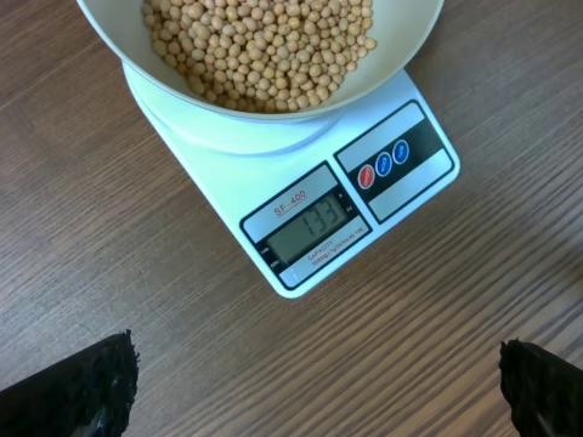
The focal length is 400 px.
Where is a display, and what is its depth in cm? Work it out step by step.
Location: (323, 217)
Opposite edges: (274, 253), (340, 205)
Size in the image = √((340 − 274)² + (253 − 205)²) = 82 px
Real size ≈ 5.2 cm
Depth = focal length × real size / size in the image = 400 × 5.2 / 82 = 25.4 cm
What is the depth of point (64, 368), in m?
0.07
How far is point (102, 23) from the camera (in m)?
0.16
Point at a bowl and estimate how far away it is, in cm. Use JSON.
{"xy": [405, 17], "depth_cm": 20.9}
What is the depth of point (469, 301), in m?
0.28
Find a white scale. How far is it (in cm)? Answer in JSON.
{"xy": [310, 198], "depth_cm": 24.9}
